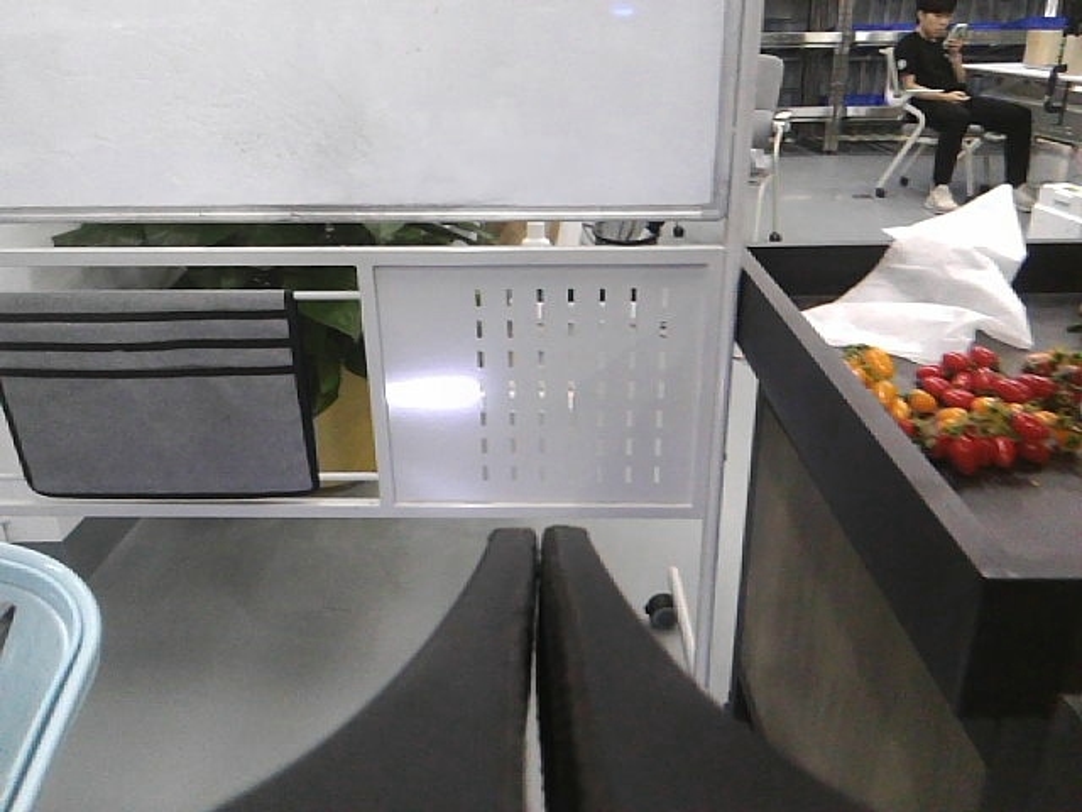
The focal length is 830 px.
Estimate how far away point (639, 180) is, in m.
0.99
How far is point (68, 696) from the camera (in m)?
0.35
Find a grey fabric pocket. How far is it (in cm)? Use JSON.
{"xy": [163, 389], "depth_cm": 111.8}
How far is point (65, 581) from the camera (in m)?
0.39
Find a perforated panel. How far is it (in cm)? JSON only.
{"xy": [541, 381], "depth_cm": 112.5}
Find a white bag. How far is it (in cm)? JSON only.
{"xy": [940, 279], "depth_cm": 105.8}
